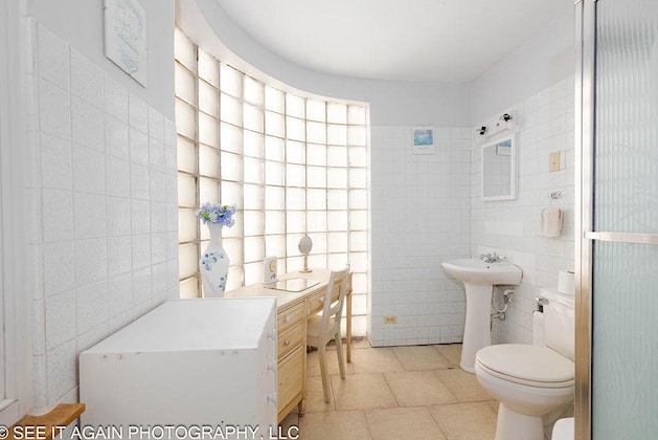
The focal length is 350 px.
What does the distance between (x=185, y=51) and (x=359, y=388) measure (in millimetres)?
2443

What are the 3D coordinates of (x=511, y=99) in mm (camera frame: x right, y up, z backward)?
(1415, 939, -2730)

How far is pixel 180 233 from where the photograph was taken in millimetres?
1970

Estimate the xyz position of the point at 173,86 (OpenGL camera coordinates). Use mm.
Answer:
(-687, 589, -1557)

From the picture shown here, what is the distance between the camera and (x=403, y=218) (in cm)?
327

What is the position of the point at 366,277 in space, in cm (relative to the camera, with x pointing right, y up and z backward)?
(36, -55, -340)

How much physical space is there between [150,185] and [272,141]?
1.65 metres

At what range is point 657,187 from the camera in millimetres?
924

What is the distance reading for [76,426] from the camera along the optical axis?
2.83 feet

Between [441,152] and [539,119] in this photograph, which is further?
[441,152]

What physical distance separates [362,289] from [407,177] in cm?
115

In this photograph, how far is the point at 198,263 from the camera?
2143 mm

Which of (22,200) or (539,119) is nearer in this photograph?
(22,200)

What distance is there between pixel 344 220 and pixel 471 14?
1875 mm

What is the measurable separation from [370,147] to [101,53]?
2442 mm

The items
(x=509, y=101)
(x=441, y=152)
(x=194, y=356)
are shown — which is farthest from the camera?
(x=441, y=152)

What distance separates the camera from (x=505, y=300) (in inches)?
108

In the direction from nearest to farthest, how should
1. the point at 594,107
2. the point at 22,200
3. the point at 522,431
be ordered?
the point at 22,200, the point at 594,107, the point at 522,431

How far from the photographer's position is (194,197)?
209 cm

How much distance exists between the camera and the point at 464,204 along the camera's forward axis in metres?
3.32

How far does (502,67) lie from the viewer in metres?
2.84

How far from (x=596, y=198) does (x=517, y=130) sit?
5.79ft

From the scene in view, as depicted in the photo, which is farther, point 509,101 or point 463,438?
point 509,101
